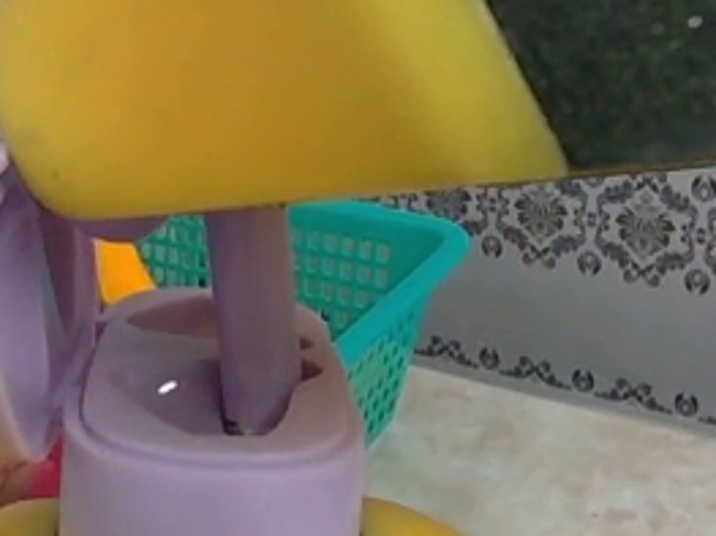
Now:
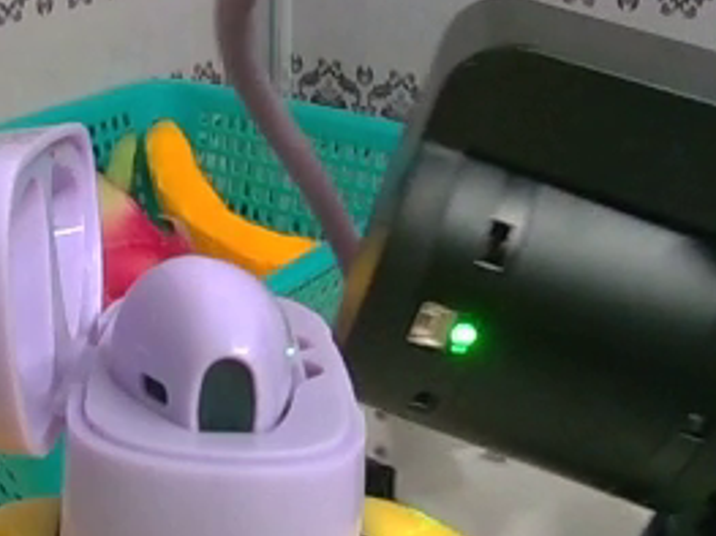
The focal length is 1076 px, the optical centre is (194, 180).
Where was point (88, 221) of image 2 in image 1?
moved
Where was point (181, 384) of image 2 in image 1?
moved
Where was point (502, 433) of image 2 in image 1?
moved
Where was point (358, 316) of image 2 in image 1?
moved
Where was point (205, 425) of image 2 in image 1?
moved
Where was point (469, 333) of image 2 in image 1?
out of view
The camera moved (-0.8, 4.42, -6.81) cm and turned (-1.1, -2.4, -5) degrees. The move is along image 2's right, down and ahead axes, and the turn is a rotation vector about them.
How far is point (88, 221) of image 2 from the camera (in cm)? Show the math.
Match in image 1: it moved, so can't triangulate
Estimated depth ~ 9.4 cm
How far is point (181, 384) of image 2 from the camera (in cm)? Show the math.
Match in image 1: it moved, so can't triangulate
Estimated depth ~ 6.7 cm
